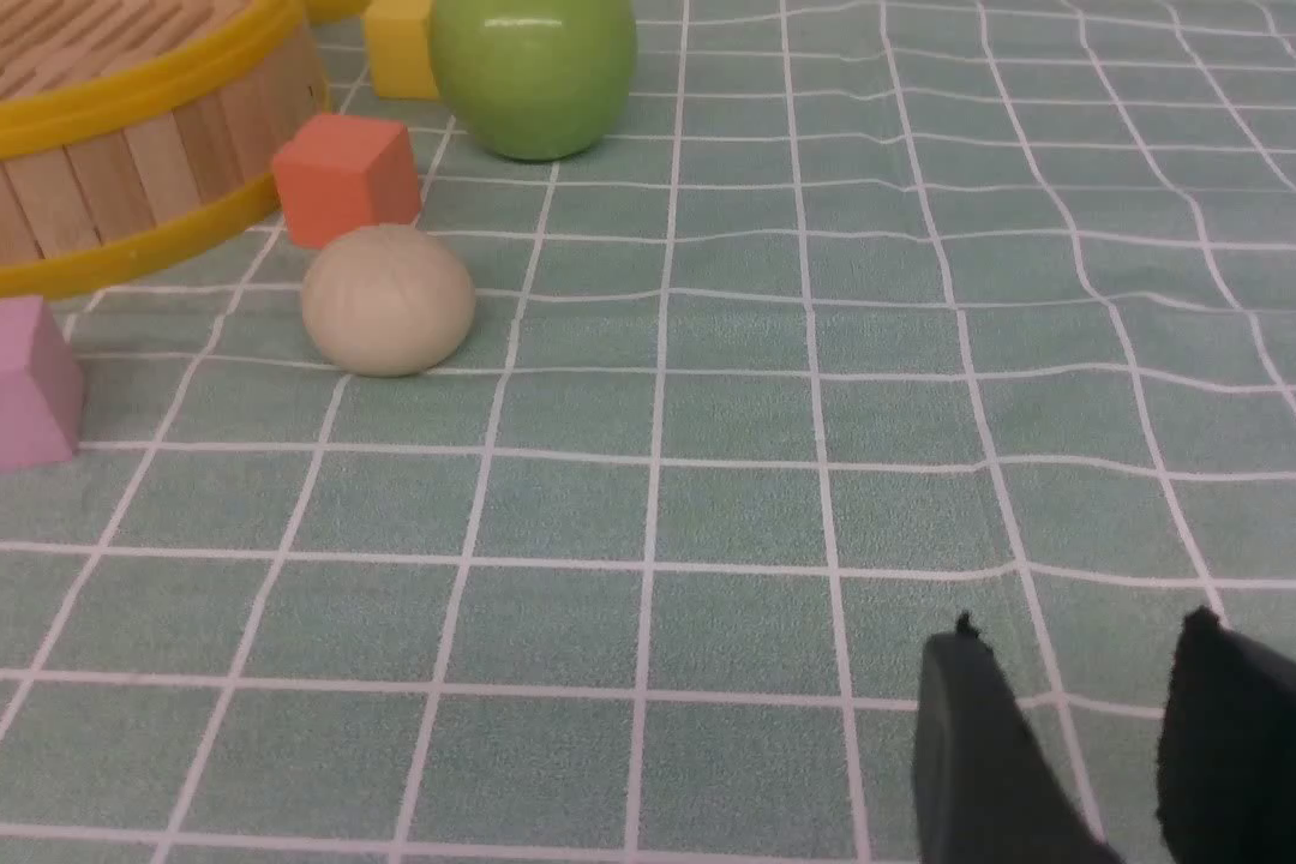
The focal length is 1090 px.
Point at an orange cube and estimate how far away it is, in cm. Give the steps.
Pixel: (348, 184)
Edges: (279, 192), (412, 157)
Span in the image = sqrt((412 - 279)^2 + (192 - 157)^2) = 138 px
Actual span: about 4.8 cm
Distance = focal length * actual span / span in the image = 1090 * 4.8 / 138 = 37.9 cm
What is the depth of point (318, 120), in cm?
38.9
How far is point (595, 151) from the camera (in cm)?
44.6
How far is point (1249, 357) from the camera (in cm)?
34.5
